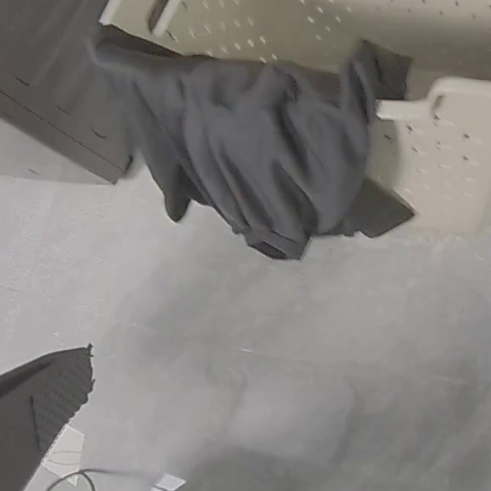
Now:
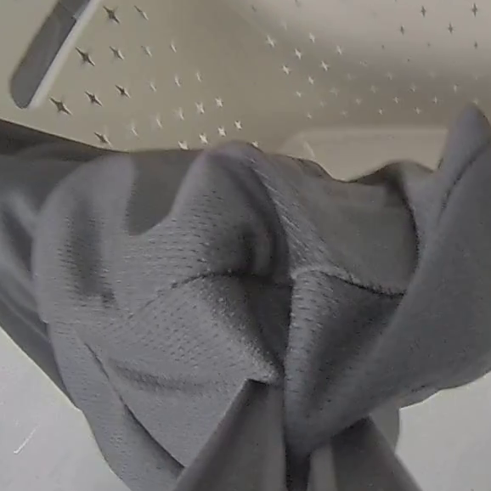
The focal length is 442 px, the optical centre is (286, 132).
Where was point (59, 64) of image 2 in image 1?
[171, 9]
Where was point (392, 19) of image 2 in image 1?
out of view
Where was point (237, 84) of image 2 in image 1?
[276, 28]
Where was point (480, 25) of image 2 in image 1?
[442, 0]
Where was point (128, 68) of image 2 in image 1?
[210, 14]
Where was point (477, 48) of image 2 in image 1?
[441, 16]
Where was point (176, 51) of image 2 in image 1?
[238, 4]
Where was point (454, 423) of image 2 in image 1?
[407, 270]
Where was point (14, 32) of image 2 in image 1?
out of view
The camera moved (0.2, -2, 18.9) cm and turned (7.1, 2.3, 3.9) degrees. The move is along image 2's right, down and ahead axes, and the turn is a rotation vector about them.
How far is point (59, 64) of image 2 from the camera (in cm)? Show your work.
Match in image 1: (171, 9)
Lens distortion: too large to triangulate
Depth by eye ~ 26.1 cm
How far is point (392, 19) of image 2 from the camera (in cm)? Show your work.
Match in image 1: out of view, so can't triangulate
Depth by eye ~ 34.9 cm
